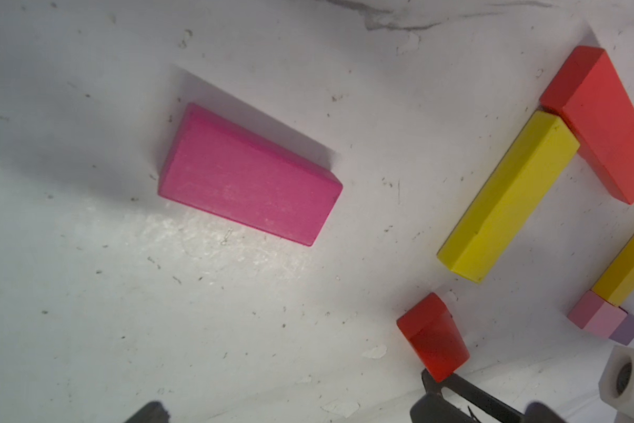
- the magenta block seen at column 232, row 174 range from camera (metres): 0.12
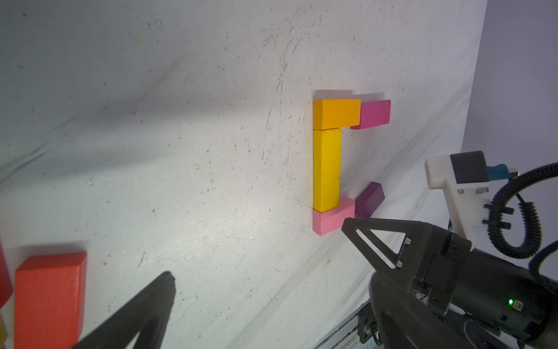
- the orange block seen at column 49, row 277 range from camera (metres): 0.12
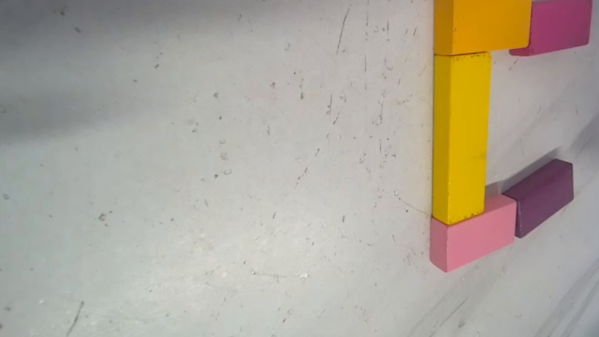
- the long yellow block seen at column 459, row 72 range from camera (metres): 0.21
